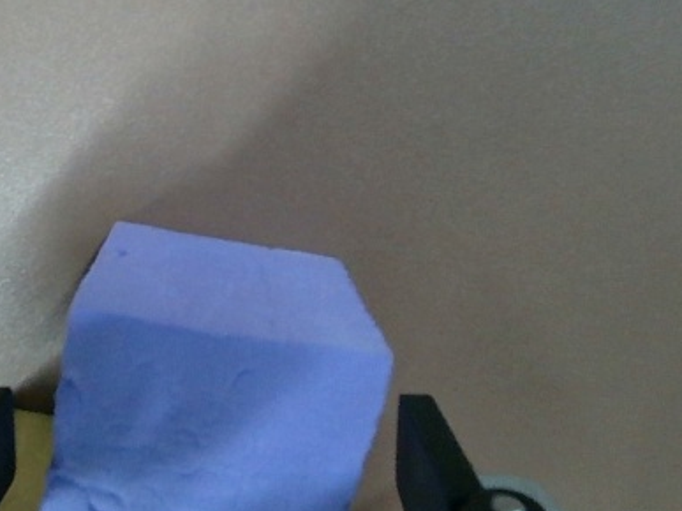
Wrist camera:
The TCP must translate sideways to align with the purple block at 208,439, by 0.3 cm to the right.
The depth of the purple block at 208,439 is 12.7 cm.
